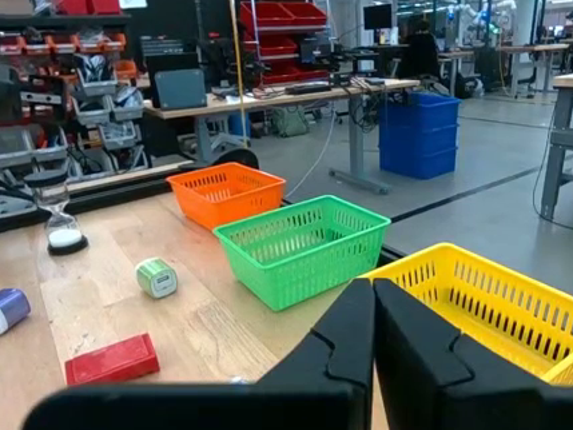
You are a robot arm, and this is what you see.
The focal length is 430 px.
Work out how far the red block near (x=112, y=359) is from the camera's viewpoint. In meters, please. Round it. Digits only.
0.3
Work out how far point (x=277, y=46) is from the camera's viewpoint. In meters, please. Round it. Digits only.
3.9
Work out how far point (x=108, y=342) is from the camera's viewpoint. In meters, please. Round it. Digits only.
0.4
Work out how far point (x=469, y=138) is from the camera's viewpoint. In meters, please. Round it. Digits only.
3.9
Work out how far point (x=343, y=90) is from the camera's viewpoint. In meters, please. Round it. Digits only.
2.6
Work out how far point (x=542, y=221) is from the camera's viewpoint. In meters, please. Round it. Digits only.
2.2
